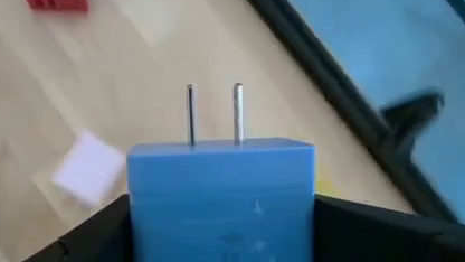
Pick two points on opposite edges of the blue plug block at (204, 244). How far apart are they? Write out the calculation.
Real span ~ 4.4 cm
Edge pixels: (134, 244), (312, 244)
Span in pixels = 312 - 134 = 178 px
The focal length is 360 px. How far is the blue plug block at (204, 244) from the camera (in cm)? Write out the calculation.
Depth = focal length * real span / span in pixels = 360 * 4.4 / 178 = 8.9 cm
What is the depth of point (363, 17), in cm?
121.2
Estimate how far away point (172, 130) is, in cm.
30.1
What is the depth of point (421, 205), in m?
0.316
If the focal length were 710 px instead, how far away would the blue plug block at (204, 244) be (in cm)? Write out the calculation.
Depth = focal length * real span / span in pixels = 710 * 4.4 / 178 = 17.6 cm
